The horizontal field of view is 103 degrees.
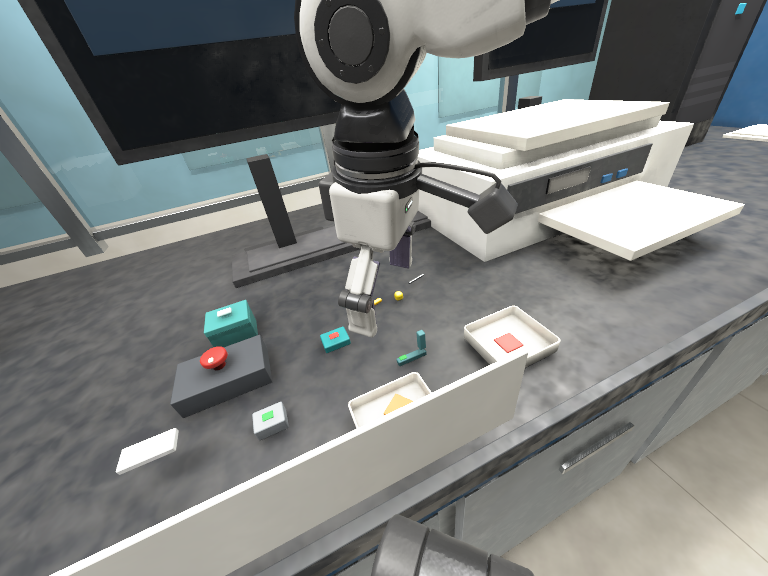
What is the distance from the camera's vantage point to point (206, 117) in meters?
0.738

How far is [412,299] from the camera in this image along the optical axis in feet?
2.423

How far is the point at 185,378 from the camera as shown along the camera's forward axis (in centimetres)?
56.0

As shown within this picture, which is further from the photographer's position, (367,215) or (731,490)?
(731,490)

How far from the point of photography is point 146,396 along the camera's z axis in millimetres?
595

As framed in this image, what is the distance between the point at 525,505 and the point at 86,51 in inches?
52.88

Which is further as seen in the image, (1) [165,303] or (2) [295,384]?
(1) [165,303]

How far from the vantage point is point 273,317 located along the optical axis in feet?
2.453

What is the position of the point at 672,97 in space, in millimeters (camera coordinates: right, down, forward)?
(1158, -764, 1219)

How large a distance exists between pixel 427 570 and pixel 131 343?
92.4 cm

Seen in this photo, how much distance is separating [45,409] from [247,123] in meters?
0.754

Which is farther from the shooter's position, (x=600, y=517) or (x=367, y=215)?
(x=600, y=517)

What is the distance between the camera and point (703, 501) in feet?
3.505

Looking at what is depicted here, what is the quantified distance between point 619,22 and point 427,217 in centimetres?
125.9

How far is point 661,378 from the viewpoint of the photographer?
624 millimetres

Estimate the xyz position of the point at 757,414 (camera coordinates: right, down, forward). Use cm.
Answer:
(157.0, 53.2, 127.7)

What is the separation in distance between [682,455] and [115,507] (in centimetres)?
176.1

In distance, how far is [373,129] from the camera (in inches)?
7.31

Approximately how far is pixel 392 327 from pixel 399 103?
51.4cm

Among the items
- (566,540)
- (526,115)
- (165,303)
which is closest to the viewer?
(165,303)

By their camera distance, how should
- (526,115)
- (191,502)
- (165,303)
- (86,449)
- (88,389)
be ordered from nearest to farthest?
(191,502)
(86,449)
(88,389)
(165,303)
(526,115)

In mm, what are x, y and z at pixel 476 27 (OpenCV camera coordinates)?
(44, -125, 145)

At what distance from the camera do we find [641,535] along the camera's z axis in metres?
1.016
